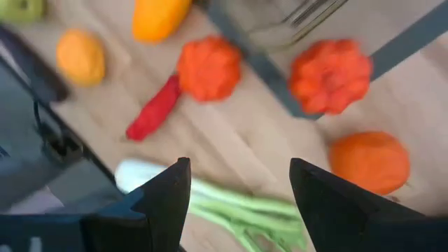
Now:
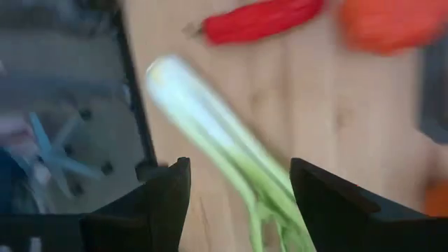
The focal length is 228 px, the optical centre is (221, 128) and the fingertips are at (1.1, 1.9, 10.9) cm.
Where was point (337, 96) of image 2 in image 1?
[235, 127]
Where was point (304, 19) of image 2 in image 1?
[176, 100]
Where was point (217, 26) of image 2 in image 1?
[134, 131]
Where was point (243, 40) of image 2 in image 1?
[153, 129]
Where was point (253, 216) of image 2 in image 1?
[237, 236]
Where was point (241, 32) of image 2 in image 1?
[149, 126]
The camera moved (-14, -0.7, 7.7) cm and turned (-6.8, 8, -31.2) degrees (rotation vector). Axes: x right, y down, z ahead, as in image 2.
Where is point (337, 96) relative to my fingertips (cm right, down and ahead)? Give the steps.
In image 1: (235, 127)
Lens distortion: small
With the camera's turn undone = (235, 127) rotated by (6.8, -8, 31.2) degrees = (210, 100)
Shift in x = 210 - 337 = -127 px
Pixels from centre = 210 - 221 = -11 px
Depth = (focal length * move right - pixels from centre * move ahead) / shift = (228 * (-14) - (-11) * 7.7) / (-127) = (-3192 - (-84.7)) / (-127) = -3107.3 / (-127) = 24.5 cm
Right of the camera = (x - centre x) * depth / focal length = (337 - 221) * 24.5 / 228 = 12.5 cm
Down from the camera = (y - centre y) * depth / focal length = (96 - 128) * 24.5 / 228 = -3.4 cm
From the fingertips = (right, down, depth) - fingertips = (12.5, -3.4, 24.5) - (1.1, 1.9, 10.9) = (11.4, -5.3, 13.6) cm
If I closed now, would that point be between the fingertips? no
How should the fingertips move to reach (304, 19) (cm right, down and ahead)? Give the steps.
In image 1: (176, 100)
Lens distortion: small
With the camera's turn undone = (176, 100) rotated by (6.8, -8, 31.2) degrees = (172, 42)
Shift in x = 172 - 304 = -132 px
Pixels from centre = 172 - 221 = -49 px
Depth = (focal length * move right - pixels from centre * move ahead) / shift = (228 * (-14) - (-49) * 7.7) / (-132) = (-3192 - (-377.3)) / (-132) = -2814.7 / (-132) = 21.3 cm
Right of the camera ≈ 7.9 cm
Down from the camera ≈ -10.3 cm
From the fingertips = (right, down, depth) - fingertips = (7.9, -10.3, 21.3) - (1.1, 1.9, 10.9) = (6.8, -12.2, 10.4) cm
If I closed now, would that point be between the fingertips? no
